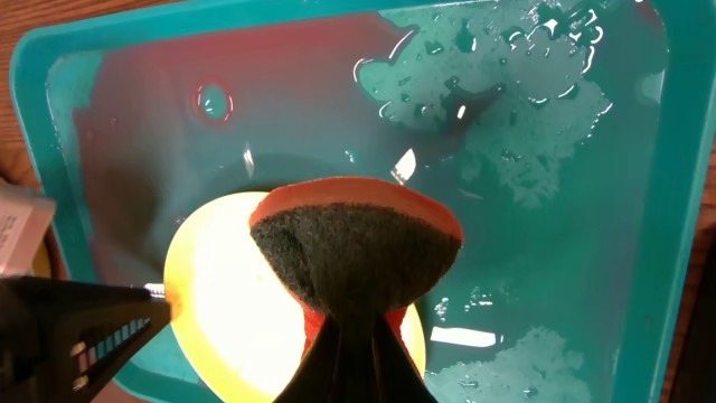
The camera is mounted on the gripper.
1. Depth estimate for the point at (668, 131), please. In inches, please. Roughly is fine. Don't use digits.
six inches
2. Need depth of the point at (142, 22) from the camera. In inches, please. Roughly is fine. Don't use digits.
nine inches
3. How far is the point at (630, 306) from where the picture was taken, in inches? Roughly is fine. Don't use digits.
seven inches
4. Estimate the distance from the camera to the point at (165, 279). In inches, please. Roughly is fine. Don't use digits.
ten inches
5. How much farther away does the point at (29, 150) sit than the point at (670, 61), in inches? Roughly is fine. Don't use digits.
five inches
